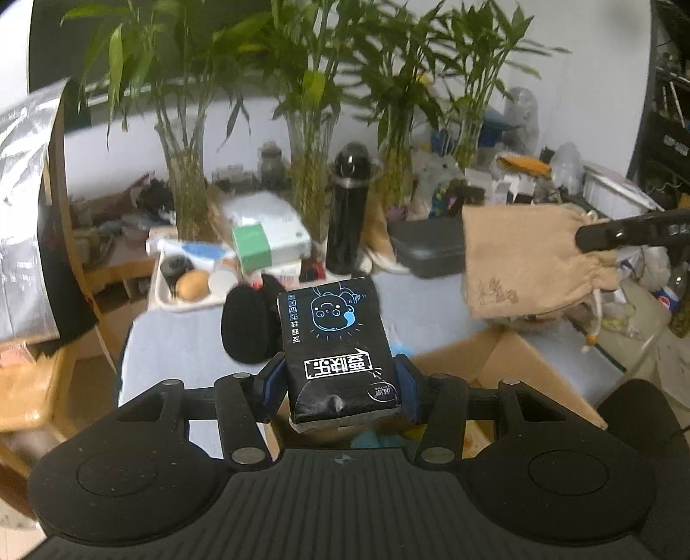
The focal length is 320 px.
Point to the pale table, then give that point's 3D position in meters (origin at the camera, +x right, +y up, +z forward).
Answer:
(173, 344), at (-0.271, -0.093, 0.458)

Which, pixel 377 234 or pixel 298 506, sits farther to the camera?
pixel 377 234

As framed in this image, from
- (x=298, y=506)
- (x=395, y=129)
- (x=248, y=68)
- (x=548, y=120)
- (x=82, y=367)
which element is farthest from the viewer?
(x=548, y=120)

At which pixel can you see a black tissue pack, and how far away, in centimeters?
(336, 340), 13.8 centimeters

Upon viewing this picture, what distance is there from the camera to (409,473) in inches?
2.16

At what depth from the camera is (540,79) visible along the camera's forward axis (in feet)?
3.400

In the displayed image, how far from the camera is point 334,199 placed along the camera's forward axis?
0.557m

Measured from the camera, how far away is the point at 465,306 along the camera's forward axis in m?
0.594

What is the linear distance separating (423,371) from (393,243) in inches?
15.89

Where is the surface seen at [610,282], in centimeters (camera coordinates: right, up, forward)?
(20.4, 0.3, 18.0)

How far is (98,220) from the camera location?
87.2cm

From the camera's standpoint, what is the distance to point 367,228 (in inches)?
26.75

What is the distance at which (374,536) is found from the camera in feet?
0.129

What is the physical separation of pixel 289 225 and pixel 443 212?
436 millimetres

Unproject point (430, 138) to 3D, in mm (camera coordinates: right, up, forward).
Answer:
(369, 620, 1198)

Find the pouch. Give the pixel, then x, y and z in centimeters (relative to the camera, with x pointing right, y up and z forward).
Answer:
(526, 263), at (14.6, 1.9, 22.3)

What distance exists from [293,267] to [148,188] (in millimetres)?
579

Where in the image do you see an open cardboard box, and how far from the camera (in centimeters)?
(496,357), 32.4 centimeters

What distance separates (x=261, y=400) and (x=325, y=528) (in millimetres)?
62

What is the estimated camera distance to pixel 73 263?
0.554 meters

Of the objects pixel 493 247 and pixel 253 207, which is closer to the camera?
pixel 493 247
